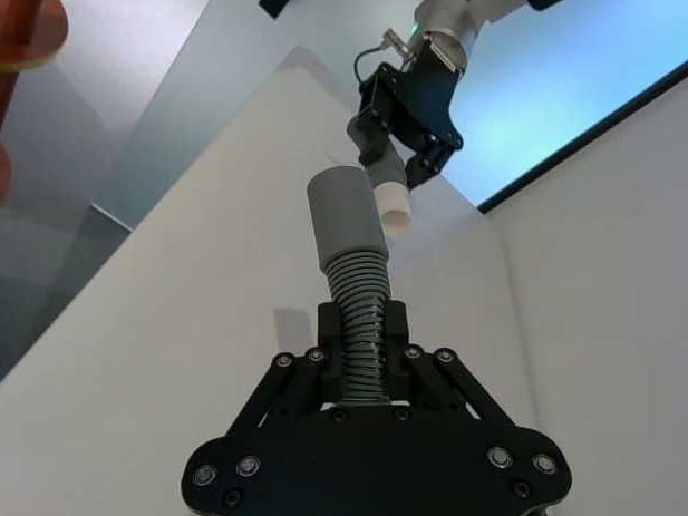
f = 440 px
pixel (355, 383) depth value (millimeters):
155
distance pixel (416, 280) to pixel (174, 212) (millimeters):
317
pixel (416, 280) distance from viewpoint (millimeters):
557
dist pixel (355, 383) to pixel (637, 172) (millimeters):
736
range to pixel (408, 358) (millimeters):
148
pixel (522, 67) depth value (millimeters):
811
distance to pixel (174, 212) minus distance to pixel (323, 370) (millimeters):
194
depth at pixel (637, 172) (millimeters):
695
